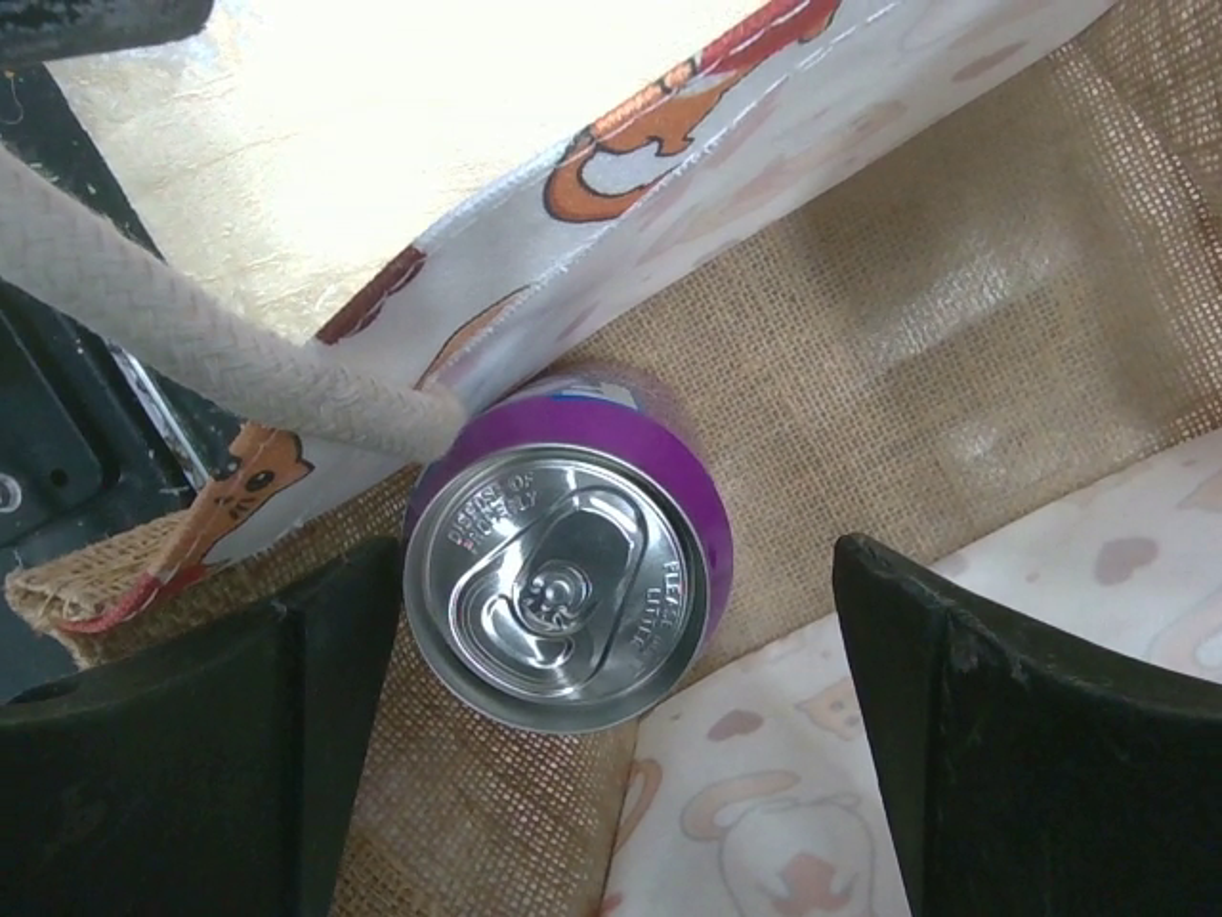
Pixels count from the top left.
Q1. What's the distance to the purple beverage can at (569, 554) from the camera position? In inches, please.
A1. Approx. 5.0 inches.

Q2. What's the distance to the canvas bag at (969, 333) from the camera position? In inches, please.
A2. Approx. 8.9 inches.

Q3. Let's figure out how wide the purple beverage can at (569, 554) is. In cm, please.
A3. Approx. 5.8 centimeters.

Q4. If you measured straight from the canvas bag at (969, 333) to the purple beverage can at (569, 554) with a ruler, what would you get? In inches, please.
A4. Approx. 6.3 inches.

